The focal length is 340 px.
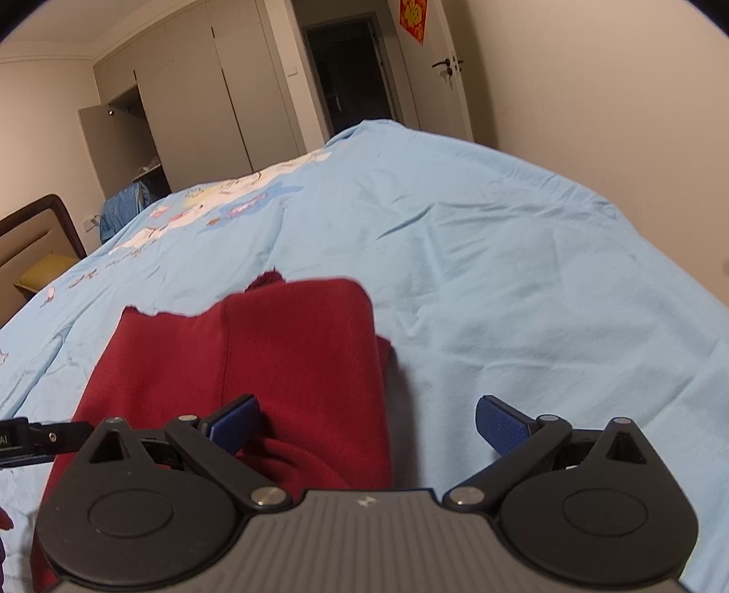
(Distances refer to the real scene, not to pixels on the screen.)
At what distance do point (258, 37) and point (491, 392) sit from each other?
121.55 inches

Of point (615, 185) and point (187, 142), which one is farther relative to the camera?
point (187, 142)

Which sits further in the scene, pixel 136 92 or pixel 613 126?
pixel 136 92

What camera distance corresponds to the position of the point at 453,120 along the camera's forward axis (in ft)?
6.412

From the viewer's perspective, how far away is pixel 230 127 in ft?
7.700

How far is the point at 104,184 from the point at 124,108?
95.6 cm

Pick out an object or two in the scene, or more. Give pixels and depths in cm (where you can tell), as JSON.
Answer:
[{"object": "headboard", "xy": [32, 237]}, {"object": "dark doorway", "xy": [351, 73], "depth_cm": 337.0}, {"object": "garment", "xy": [273, 356]}]

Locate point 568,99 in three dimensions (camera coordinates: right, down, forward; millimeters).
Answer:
(977, -1073, 1182)

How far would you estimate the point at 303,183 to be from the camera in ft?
2.514

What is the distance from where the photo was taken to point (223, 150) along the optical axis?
2.446 m

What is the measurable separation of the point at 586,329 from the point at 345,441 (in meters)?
0.156

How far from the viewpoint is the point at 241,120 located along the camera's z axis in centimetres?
233.0

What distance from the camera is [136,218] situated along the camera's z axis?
4.333 feet

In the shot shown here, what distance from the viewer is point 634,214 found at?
1.068 metres

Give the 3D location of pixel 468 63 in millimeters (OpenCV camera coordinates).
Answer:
(748, -1916, 1928)

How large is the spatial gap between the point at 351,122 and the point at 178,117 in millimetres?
2123

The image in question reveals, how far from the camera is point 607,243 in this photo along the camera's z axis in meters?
0.241
